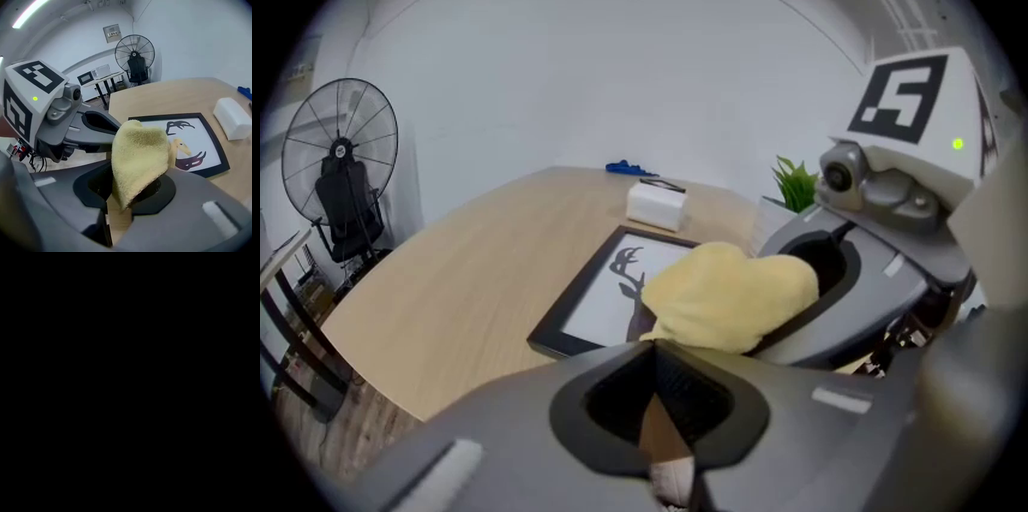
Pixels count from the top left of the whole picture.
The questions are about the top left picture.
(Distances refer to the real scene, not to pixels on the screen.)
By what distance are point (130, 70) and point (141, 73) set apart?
56.7 cm

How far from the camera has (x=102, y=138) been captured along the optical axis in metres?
0.099

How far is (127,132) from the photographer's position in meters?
0.088

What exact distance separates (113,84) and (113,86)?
0.185 feet

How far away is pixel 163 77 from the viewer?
53.26 inches

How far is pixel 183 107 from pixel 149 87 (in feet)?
0.770

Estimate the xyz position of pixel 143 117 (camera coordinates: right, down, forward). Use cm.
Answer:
(4.7, -2.3, 19.6)

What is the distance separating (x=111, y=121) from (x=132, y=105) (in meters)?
0.168

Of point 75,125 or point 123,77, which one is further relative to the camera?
point 123,77

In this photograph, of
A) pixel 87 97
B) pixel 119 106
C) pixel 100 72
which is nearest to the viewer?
pixel 119 106

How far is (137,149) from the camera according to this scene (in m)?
0.080

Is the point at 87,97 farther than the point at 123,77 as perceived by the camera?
Yes

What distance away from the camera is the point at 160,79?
1500 millimetres

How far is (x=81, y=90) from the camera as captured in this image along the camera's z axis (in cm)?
239.9

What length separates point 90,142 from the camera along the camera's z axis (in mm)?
88

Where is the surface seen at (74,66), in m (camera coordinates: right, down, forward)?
(-1.788, -2.055, 1.829)

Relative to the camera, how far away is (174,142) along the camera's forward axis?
0.129 metres

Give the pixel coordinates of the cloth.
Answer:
(138, 160)
